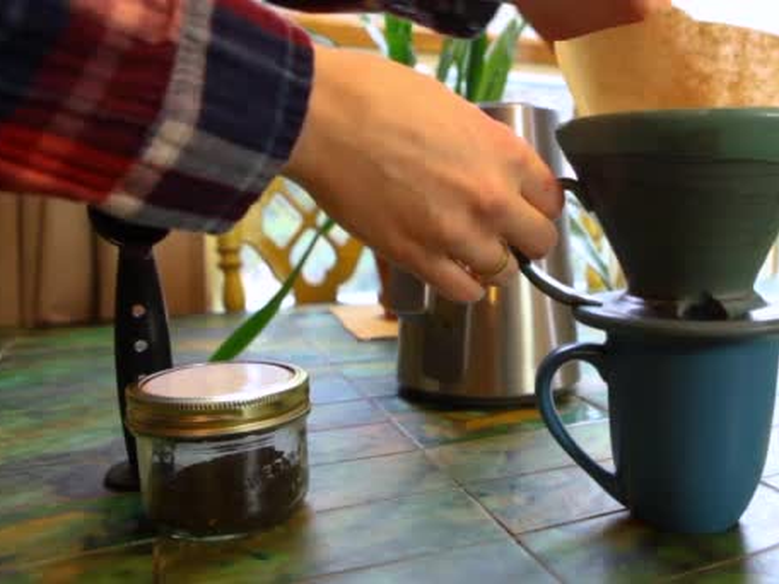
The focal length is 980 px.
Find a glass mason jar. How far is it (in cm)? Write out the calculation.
Position in the image: (221, 446)
Opposite edges: (144, 502), (308, 383)
Size in pixels = sqrt((308 - 144)**2 + (502 - 383)**2) = 203 px
Actual size ~ 9.9 cm
Depth = focal length * actual size / size in pixels = 980 * 9.9 / 203 = 47.8 cm
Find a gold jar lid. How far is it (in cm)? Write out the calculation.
Position in the image: (217, 398)
Opposite edges: (127, 408), (308, 390)
Size in pixels = sqrt((308 - 127)**2 + (408 - 390)**2) = 182 px
Actual size ~ 8.9 cm
Depth = focal length * actual size / size in pixels = 980 * 8.9 / 182 = 47.9 cm
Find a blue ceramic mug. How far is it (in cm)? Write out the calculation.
Position in the image: (677, 424)
Opposite edges: (537, 373), (766, 451)
Size in pixels = sqrt((766 - 537)**2 + (451 - 373)**2) = 242 px
Actual size ~ 11.8 cm
Depth = focal length * actual size / size in pixels = 980 * 11.8 / 242 = 47.8 cm
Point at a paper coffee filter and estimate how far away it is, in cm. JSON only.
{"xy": [692, 67], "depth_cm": 44.4}
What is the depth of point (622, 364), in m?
0.489
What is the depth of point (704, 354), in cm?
46.2
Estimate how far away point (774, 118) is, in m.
0.423
